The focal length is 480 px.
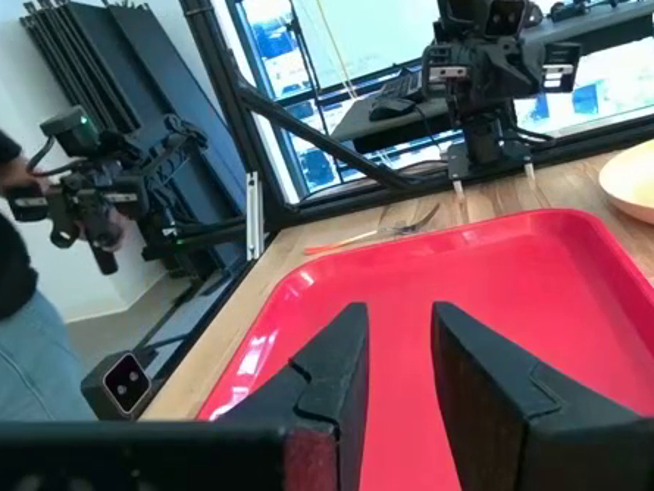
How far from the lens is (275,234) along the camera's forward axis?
0.829 metres

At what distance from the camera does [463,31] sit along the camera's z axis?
22.51 inches

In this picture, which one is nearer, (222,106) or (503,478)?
(503,478)

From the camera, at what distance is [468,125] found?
2.302 feet

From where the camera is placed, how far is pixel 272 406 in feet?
0.203

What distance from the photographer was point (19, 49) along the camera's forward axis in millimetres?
2387

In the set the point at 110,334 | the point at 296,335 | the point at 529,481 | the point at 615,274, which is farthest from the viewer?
the point at 110,334

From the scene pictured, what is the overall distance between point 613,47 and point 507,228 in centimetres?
73.9

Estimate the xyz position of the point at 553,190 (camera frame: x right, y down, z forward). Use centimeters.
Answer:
(29.9, -7.3, 60.7)

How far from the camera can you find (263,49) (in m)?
3.328

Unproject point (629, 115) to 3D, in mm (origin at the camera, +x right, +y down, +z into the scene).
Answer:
(500, -215, 747)

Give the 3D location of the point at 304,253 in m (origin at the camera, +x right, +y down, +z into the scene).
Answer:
(-0.031, 0.012, 0.697)

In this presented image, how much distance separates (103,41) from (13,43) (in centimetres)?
39.0

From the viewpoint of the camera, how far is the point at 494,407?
0.069 m

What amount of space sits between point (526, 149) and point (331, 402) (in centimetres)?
74.3

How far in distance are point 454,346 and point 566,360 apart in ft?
0.977

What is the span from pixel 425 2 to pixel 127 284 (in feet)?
7.880

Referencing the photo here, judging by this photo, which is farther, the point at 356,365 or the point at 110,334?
the point at 110,334

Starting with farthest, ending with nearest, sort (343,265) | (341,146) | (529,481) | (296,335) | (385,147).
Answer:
(385,147), (341,146), (343,265), (296,335), (529,481)

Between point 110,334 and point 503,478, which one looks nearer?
point 503,478

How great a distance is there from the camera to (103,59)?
2.434m

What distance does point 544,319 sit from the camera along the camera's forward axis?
0.381 metres

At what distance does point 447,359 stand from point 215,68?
2.407 feet
